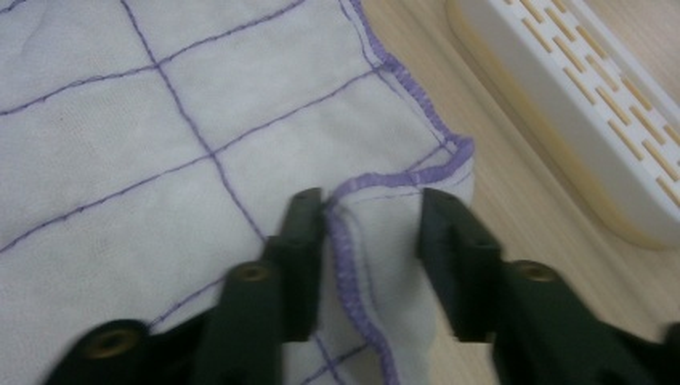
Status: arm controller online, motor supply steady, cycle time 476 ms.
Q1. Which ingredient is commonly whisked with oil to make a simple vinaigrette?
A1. Vinegar

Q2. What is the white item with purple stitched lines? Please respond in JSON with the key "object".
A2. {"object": "cloth"}

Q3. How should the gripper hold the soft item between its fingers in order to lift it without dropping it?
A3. Close the fingers firmly on the fold.

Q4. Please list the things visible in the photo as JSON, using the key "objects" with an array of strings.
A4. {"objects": ["white cloth with purple stitching", "black gripper fingers", "white plastic object with slots", "light wood-look surface"]}

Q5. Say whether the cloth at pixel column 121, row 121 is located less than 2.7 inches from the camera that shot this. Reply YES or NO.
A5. NO.

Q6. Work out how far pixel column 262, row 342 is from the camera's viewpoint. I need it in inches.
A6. Around 2.0 inches.

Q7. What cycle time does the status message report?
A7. 476 ms

